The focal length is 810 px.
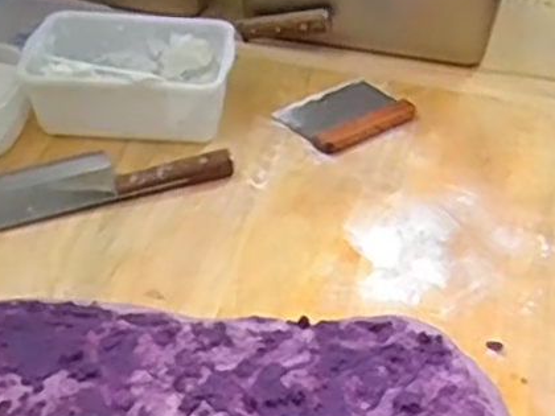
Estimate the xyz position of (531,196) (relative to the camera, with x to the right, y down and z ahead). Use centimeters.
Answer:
(28.1, -1.3, 87.8)

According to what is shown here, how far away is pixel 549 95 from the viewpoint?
103.7cm

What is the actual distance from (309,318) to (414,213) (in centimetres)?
19.6

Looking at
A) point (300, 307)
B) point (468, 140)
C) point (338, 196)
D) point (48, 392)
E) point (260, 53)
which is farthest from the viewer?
point (260, 53)

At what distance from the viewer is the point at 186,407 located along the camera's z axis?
0.648 meters

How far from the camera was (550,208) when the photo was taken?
86.4 centimetres

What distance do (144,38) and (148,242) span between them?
31.5 centimetres

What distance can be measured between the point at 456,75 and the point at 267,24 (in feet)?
0.871

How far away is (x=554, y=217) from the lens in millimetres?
853

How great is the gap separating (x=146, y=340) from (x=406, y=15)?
0.593 m

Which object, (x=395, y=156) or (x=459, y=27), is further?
(x=459, y=27)

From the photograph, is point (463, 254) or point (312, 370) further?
point (463, 254)

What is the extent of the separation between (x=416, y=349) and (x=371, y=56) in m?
0.523

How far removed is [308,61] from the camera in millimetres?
1075

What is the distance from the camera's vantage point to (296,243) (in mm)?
815

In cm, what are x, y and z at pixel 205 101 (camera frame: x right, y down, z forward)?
(-7.9, -11.7, 89.4)

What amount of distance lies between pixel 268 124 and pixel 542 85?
379 millimetres

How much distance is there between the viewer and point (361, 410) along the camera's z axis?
647 mm

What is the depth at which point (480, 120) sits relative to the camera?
0.998 m

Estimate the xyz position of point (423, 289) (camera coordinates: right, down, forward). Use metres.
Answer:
(0.140, 0.079, 0.768)

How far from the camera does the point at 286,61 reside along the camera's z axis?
42.04 inches

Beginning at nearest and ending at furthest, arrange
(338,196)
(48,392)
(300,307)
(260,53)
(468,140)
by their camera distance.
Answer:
(48,392) < (300,307) < (338,196) < (468,140) < (260,53)

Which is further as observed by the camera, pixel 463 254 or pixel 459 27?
pixel 459 27
